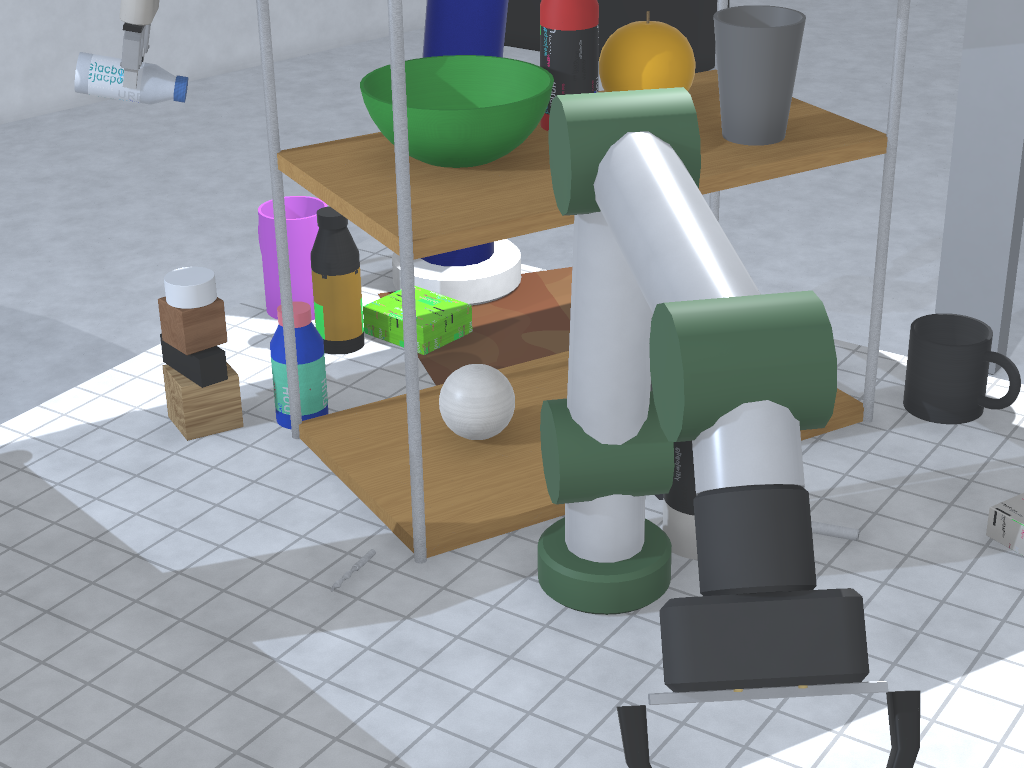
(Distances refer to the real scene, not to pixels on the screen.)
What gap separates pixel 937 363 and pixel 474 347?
1.497 ft

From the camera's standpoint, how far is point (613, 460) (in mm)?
1220

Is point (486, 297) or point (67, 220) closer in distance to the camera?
point (486, 297)

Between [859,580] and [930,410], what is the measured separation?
0.284m

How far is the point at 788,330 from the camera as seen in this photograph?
90.8cm

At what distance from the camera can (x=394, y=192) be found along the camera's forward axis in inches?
51.75

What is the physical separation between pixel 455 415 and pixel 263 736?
0.394m

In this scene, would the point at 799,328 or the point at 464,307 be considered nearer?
the point at 799,328

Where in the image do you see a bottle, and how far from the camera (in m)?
(305,364), 1.513 m

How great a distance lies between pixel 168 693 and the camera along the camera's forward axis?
1188mm

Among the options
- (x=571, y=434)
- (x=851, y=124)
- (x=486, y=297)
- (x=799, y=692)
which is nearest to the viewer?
(x=799, y=692)

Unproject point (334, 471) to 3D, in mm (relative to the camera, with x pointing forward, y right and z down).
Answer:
(1465, -154, 76)

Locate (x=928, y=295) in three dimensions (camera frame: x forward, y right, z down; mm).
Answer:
(3399, 838, -178)

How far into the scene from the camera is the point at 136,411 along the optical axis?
62.15 inches

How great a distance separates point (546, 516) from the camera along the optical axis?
1.388 metres

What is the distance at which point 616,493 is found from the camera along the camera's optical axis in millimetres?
1240

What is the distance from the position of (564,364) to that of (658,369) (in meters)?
0.670

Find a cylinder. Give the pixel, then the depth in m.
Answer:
[190,287], 1.473 m

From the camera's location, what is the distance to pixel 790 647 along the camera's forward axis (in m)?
0.885
